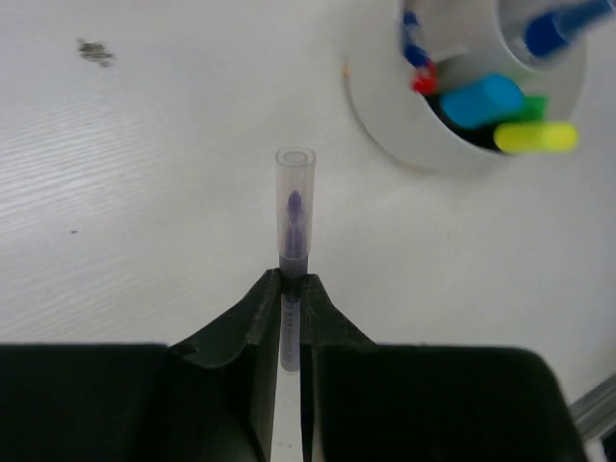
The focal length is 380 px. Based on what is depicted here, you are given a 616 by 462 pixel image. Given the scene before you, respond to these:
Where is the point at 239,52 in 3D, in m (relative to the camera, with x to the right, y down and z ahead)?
(-0.047, -0.132, 0.268)

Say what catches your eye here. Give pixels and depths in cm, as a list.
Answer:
- round white organizer (385, 134): 26.3 cm
- slim pen (293, 217): 13.2 cm
- desk (145, 192): 25.3 cm

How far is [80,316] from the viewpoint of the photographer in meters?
0.244

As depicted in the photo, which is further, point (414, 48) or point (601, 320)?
point (601, 320)

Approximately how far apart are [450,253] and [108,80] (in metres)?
0.296

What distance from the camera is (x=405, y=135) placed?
24.6cm

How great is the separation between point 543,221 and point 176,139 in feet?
1.123

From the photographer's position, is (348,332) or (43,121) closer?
(348,332)

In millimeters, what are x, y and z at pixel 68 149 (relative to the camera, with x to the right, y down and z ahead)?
(-150, -56, 238)

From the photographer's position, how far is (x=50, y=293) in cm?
23.8

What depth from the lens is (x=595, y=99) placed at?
1.242ft

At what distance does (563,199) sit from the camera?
1.216 ft

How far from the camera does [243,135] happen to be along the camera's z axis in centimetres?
27.2

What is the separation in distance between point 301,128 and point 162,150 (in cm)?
10.2

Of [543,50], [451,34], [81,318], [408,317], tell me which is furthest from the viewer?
[408,317]

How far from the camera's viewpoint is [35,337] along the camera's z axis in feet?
0.775

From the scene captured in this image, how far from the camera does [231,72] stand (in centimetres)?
26.8

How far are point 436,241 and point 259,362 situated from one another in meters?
0.267
